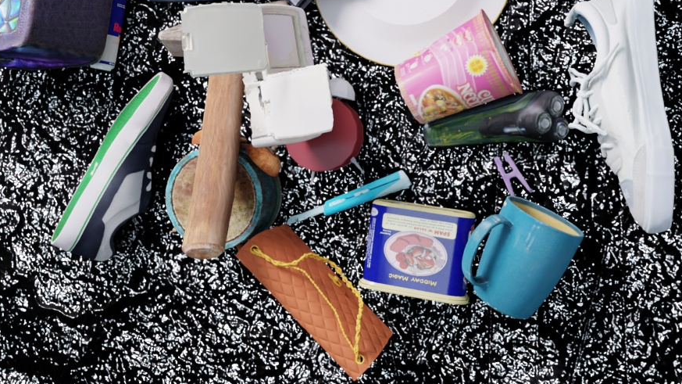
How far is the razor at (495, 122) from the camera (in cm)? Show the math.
Opposite edges: (423, 134), (568, 122)
Actual span parallel to the image plane ≈ 15.2 cm
Apparent span = √((568 − 423)² + (134 − 122)²) = 145 px
Focal length ≈ 720 px
Distance from the camera = focal length × actual span / apparent span = 720 × 15.2 / 145 = 75.5 cm
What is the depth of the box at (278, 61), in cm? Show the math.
Opposite edges: (185, 70), (327, 71)
Actual span parallel to the image plane ≈ 13.5 cm
Apparent span = √((327 − 185)² + (71 − 70)²) = 142 px
Distance from the camera = focal length × actual span / apparent span = 720 × 13.5 / 142 = 68.5 cm
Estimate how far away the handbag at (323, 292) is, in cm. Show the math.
Opposite edges: (260, 232), (377, 356)
Actual span parallel to the image plane ≈ 18.2 cm
Apparent span = √((377 − 260)² + (356 − 232)²) = 170 px
Distance from the camera = focal length × actual span / apparent span = 720 × 18.2 / 170 = 77.1 cm
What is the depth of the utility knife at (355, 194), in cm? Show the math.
Opposite edges: (289, 225), (408, 176)
Actual span parallel to the image plane ≈ 14.4 cm
Apparent span = √((408 − 289)² + (225 − 176)²) = 129 px
Distance from the camera = focal length × actual span / apparent span = 720 × 14.4 / 129 = 80.4 cm
